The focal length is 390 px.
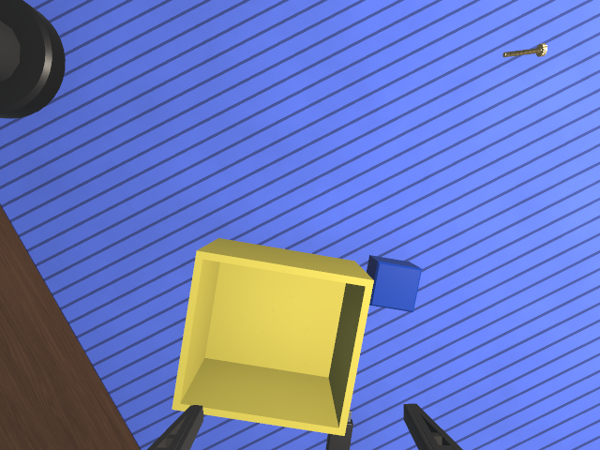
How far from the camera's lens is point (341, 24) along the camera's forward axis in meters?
0.308

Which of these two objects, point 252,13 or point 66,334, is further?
point 66,334

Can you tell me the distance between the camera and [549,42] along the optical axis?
312 millimetres

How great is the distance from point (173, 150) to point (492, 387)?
0.330 metres

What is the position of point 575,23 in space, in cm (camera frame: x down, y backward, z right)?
(-16.0, -31.1, 21.9)

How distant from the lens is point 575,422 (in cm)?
33.6

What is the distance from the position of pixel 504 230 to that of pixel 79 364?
123.0 cm

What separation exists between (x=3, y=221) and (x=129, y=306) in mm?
1064

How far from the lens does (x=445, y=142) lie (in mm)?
316

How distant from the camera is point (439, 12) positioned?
308 mm

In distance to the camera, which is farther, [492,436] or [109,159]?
[492,436]

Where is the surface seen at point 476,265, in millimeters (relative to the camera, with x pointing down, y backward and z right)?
(34, -324, 146)

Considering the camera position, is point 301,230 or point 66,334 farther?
point 66,334

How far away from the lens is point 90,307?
0.320 metres

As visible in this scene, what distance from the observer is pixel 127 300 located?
320 mm

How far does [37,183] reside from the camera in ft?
1.023

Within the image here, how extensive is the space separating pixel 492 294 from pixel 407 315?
7.3 centimetres

